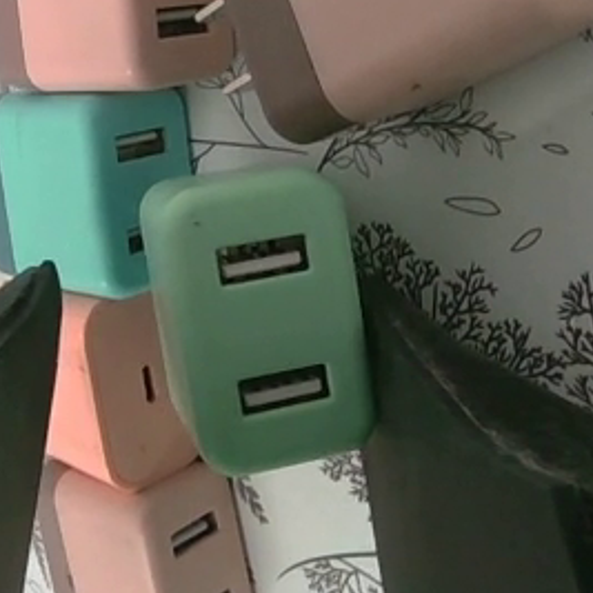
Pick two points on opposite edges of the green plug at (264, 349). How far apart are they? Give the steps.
Physical size ≈ 4.3 cm
Edge pixels: (235, 171), (284, 467)
Size in the image = √((284 − 235)² + (467 − 171)²) = 300 px
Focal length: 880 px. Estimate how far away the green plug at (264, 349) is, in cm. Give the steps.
Depth = focal length × physical size / size in the image = 880 × 4.3 / 300 = 12.6 cm
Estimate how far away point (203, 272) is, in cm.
12.3
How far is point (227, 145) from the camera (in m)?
0.17
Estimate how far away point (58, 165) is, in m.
0.17
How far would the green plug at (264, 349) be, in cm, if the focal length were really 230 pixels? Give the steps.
Depth = focal length × physical size / size in the image = 230 × 4.3 / 300 = 3.3 cm
